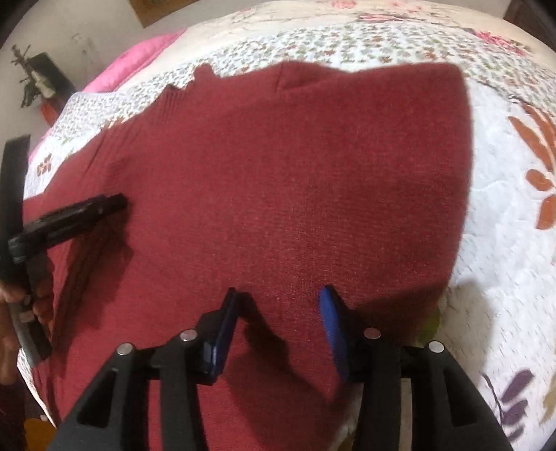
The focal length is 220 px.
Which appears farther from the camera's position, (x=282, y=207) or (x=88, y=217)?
(x=88, y=217)

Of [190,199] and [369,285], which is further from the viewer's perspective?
[190,199]

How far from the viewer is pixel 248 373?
0.100 m

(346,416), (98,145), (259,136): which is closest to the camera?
(346,416)

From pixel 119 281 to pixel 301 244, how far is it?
15.4 cm

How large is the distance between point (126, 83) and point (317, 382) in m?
0.865

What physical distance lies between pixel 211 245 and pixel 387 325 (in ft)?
0.350

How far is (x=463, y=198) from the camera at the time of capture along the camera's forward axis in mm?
82

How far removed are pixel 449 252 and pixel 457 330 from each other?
0.133ft

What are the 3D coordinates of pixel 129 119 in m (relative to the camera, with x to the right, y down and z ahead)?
(-0.240, -0.175, 0.273)

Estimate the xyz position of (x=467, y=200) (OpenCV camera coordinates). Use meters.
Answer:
(0.094, -0.014, 0.081)

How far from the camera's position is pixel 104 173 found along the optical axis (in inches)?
8.94

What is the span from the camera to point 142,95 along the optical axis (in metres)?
0.320

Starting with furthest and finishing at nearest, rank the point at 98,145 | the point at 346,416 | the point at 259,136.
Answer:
the point at 98,145
the point at 259,136
the point at 346,416

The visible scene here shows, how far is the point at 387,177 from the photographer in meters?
0.100

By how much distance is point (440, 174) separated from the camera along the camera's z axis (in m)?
0.088

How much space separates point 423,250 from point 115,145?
0.368m

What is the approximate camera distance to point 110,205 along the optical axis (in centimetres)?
16.8

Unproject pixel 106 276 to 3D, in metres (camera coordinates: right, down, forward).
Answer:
(-0.157, 0.045, 0.155)

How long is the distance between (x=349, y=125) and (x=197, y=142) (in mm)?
123

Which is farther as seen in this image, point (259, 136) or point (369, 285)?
point (259, 136)

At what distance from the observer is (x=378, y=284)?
9.3 centimetres

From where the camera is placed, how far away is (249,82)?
158 millimetres
